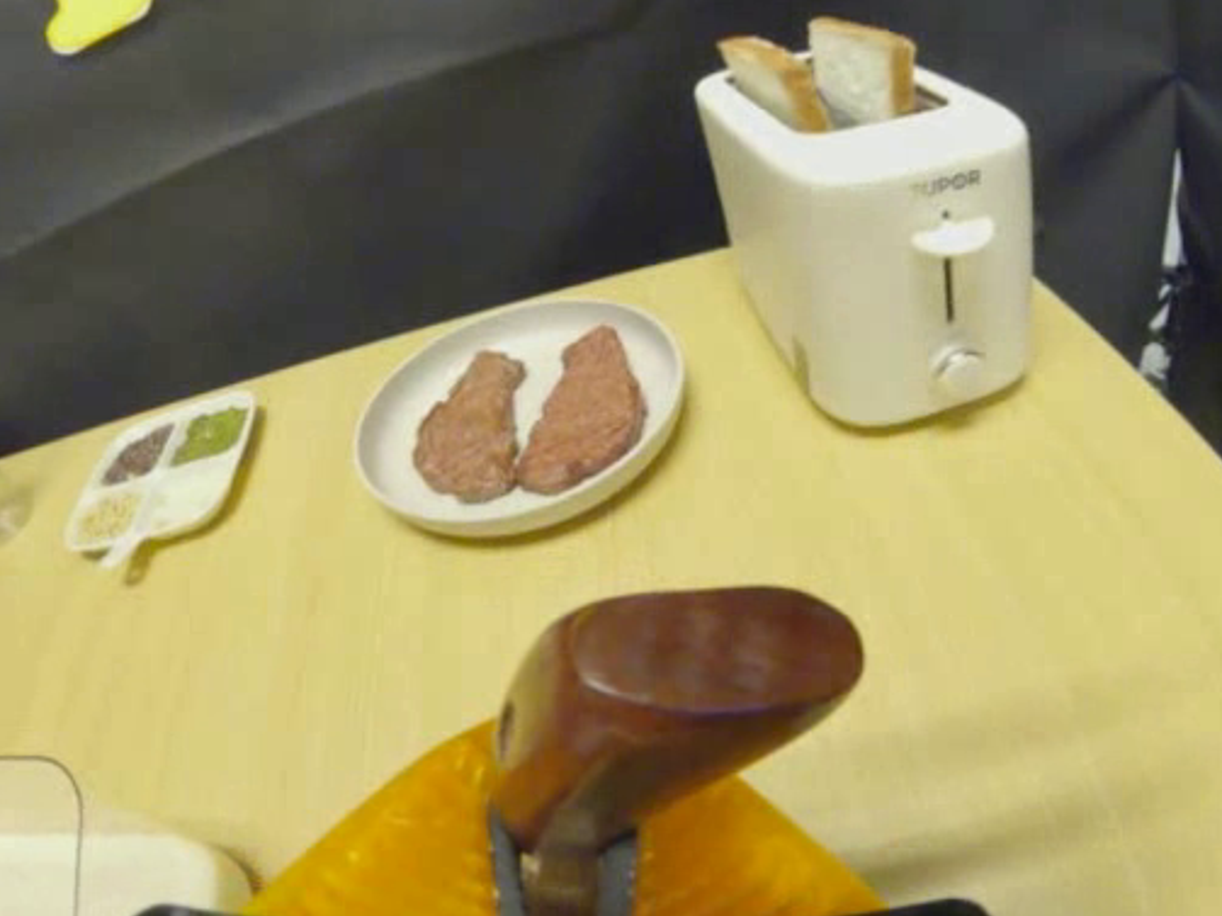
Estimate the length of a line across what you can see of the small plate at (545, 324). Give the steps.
True span ≈ 21.0 cm
Edges: (363, 476), (681, 362)
Span in the image = √((681 - 363)² + (476 - 362)²) = 338 px
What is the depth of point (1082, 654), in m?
0.250
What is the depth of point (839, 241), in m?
0.320
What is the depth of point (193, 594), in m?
0.451
